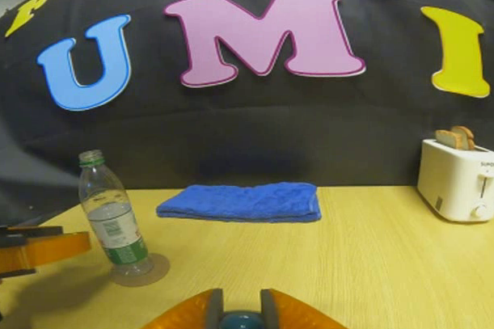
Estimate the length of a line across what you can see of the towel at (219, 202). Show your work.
Physical size ≈ 37.6 cm
Edges: (162, 202), (318, 202)
Size in pixels = 318 - 162 = 156 px
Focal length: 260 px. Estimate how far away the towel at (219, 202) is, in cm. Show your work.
Distance = focal length * physical size / size in pixels = 260 * 37.6 / 156 = 62.7 cm
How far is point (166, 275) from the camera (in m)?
0.388
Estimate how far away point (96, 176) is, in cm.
30.0
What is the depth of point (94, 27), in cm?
46.8
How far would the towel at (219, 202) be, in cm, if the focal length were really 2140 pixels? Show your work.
Distance = focal length * physical size / size in pixels = 2140 * 37.6 / 156 = 515.8 cm
